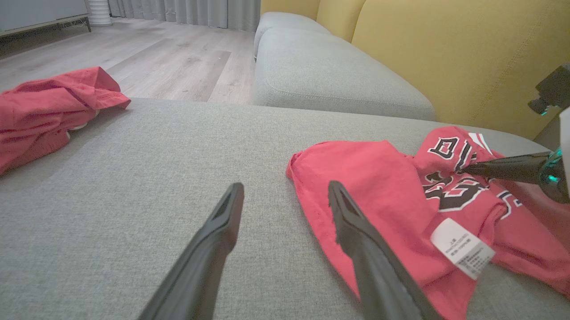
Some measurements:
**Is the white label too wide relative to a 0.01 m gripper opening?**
yes

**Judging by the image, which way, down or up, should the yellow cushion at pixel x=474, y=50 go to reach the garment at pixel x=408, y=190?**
down

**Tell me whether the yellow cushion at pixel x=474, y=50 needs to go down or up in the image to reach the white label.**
down

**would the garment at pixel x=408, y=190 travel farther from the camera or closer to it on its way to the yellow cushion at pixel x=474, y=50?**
farther

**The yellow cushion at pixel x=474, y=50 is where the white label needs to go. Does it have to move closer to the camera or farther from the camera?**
farther

